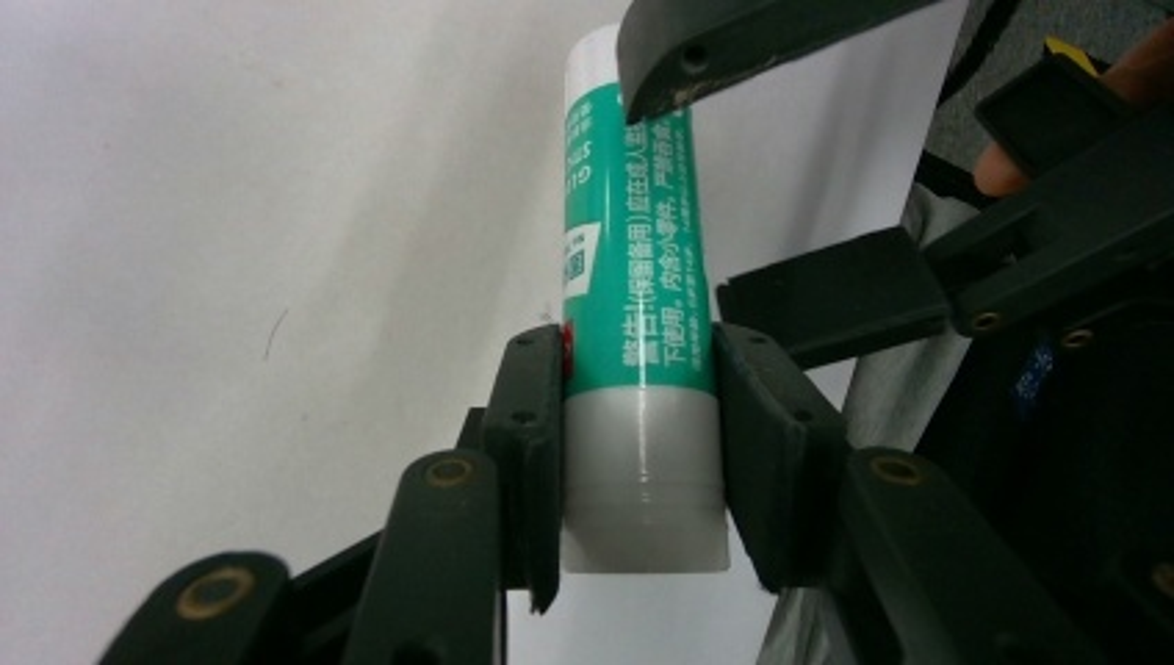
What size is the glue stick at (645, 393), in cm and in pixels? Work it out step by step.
Real size ≈ 6.4 cm
Endpoints: (645, 123), (645, 572)
Size in the image = 572 − 123 = 449 px
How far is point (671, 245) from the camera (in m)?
0.085
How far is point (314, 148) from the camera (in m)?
0.166
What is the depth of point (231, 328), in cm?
15.9
